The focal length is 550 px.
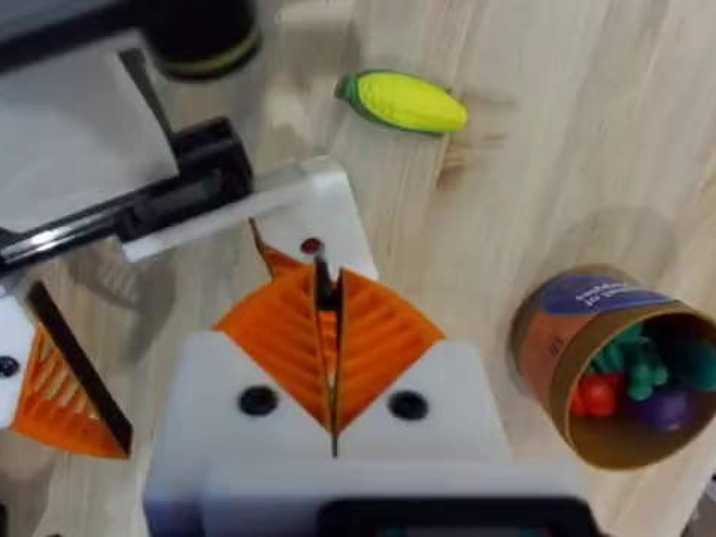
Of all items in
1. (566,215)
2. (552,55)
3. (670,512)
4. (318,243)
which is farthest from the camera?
(670,512)

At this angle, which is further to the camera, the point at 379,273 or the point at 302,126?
the point at 379,273

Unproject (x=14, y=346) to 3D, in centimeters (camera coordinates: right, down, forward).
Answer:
(-13.3, 3.0, 20.3)

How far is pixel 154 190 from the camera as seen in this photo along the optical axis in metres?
0.180

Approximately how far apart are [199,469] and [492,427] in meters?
0.070

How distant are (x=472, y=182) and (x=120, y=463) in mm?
365

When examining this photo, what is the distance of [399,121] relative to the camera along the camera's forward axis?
36.5 cm

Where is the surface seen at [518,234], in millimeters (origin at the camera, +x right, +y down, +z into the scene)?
(130, -28, 454)

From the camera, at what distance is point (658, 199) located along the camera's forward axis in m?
0.476

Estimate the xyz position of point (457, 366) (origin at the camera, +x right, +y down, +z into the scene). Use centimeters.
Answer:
(2.8, 2.7, 15.6)

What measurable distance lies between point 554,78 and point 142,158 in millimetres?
345

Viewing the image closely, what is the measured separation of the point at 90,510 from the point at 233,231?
0.278 m

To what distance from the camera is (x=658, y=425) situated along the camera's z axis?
1.427ft

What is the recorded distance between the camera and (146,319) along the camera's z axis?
0.402 meters

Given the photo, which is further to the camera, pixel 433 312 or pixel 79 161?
pixel 433 312

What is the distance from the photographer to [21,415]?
21.7 cm

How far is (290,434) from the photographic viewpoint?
0.429ft

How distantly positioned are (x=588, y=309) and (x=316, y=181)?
28.8 cm

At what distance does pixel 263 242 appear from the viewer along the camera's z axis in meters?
0.215

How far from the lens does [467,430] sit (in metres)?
0.135

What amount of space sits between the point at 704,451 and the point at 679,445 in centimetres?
21.4

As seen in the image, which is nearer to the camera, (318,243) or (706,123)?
(318,243)

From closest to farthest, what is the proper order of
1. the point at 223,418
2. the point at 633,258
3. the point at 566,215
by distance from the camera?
the point at 223,418 < the point at 566,215 < the point at 633,258
